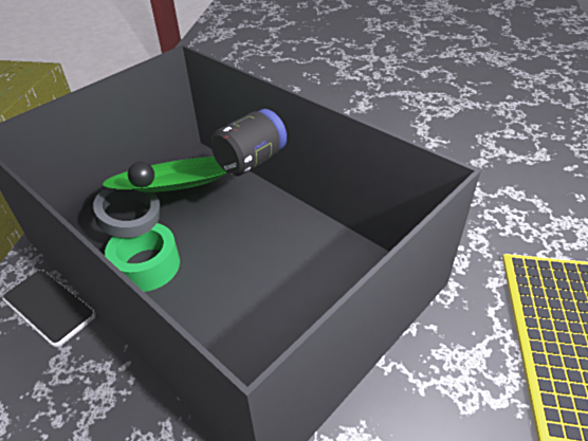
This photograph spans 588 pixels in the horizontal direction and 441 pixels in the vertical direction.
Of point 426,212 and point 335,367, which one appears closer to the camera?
point 335,367

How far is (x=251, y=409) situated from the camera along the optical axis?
42.4cm

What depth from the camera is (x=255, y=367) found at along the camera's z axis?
2.178 ft

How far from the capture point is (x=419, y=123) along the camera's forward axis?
1.095m

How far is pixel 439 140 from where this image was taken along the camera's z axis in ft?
3.431

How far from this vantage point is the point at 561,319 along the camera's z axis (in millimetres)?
695

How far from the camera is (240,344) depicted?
0.691 meters

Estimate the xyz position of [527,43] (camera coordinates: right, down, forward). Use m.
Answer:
(0.642, -0.487, 1.368)

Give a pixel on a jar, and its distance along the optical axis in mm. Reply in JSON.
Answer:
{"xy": [249, 142], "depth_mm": 692}

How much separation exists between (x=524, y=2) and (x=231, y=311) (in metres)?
1.453

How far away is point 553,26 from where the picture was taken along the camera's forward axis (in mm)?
1443

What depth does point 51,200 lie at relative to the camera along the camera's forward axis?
851mm

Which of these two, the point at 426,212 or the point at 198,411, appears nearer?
the point at 198,411

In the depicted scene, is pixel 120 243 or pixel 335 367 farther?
pixel 120 243

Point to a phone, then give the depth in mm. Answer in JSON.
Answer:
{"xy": [49, 307], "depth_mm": 739}

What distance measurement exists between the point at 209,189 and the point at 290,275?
269mm

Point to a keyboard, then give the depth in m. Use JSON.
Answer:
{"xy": [566, 352], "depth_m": 0.655}

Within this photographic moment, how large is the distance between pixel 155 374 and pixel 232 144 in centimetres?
33.4

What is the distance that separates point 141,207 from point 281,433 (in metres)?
0.543

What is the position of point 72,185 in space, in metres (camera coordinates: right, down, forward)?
(-0.400, -0.063, 0.870)
